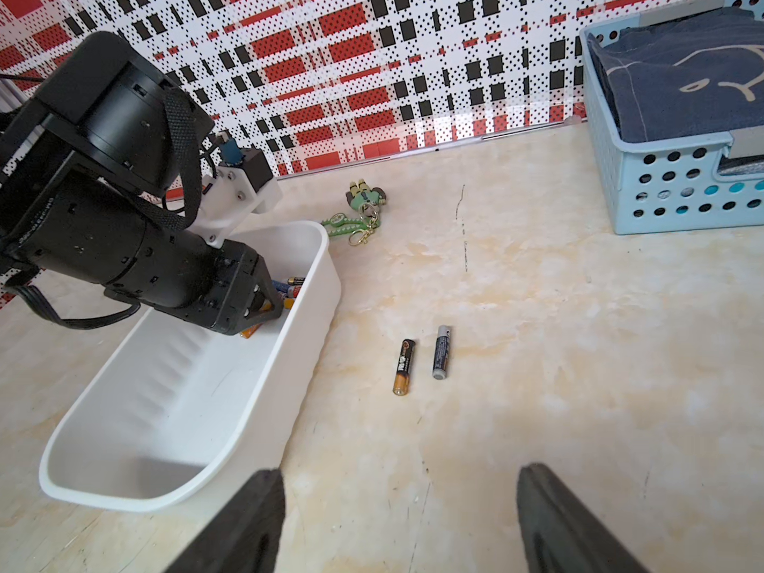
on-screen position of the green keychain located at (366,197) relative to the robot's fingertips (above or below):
above
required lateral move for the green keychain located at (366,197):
left
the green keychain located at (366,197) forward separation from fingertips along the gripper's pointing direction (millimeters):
397
